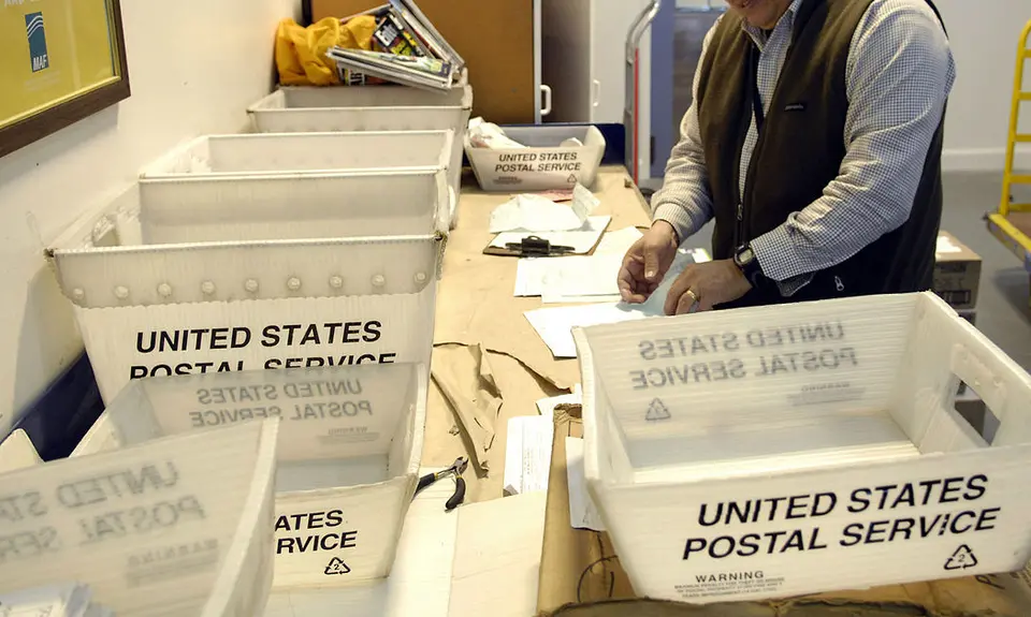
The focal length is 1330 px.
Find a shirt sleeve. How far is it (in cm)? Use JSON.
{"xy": [686, 171], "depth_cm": 220.7}
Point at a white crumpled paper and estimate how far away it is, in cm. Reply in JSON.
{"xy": [543, 212], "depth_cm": 268.6}
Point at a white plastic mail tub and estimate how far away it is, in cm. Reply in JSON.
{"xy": [242, 299], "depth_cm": 164.8}
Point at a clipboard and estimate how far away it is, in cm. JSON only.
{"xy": [553, 238], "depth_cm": 256.2}
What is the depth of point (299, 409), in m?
1.688
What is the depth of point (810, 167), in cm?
194.3
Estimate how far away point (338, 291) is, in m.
1.657
